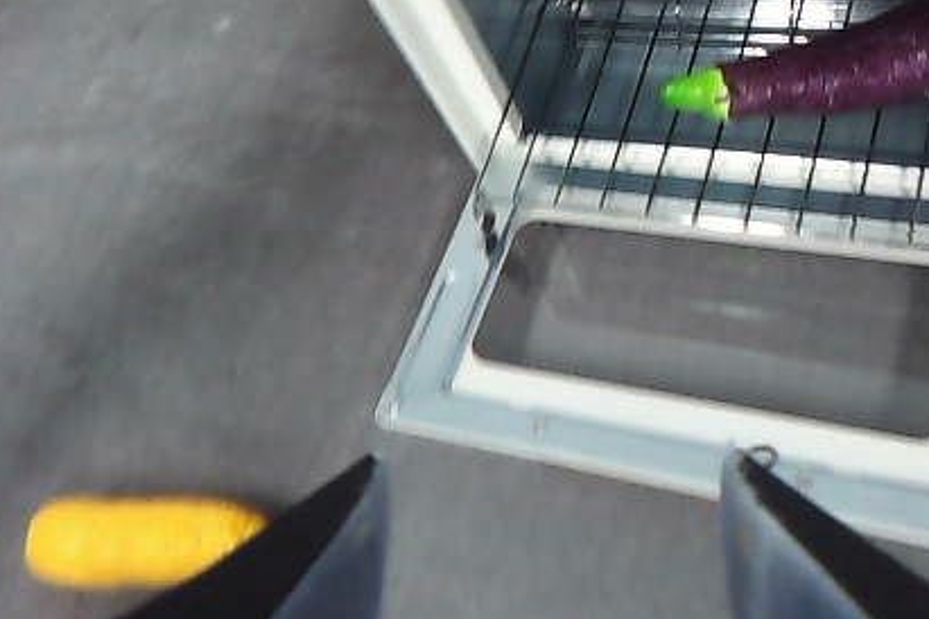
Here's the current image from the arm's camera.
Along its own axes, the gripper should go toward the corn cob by 20.1cm left and 22.4cm down.
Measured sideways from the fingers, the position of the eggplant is 13.6cm right.
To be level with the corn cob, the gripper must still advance 30.3cm.
